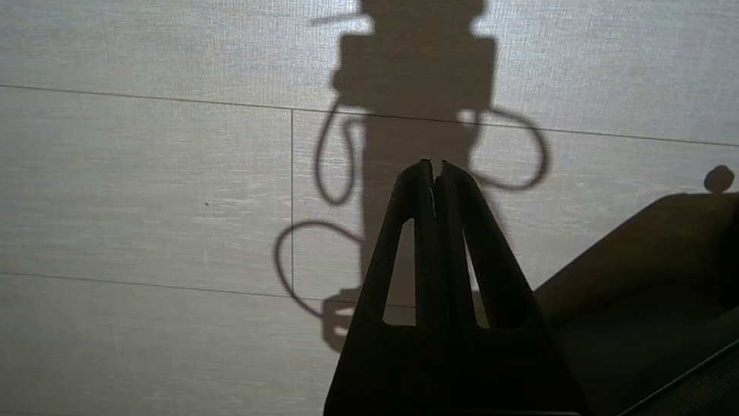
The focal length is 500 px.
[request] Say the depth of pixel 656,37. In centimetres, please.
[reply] 38.9 cm.
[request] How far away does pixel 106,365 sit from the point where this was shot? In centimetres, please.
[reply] 57.6 cm.
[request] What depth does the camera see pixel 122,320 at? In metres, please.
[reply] 0.544 m.
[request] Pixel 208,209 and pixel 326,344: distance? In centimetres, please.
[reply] 18.9 cm.
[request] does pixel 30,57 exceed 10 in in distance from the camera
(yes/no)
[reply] Yes.
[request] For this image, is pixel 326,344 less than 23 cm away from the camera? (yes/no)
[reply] No.
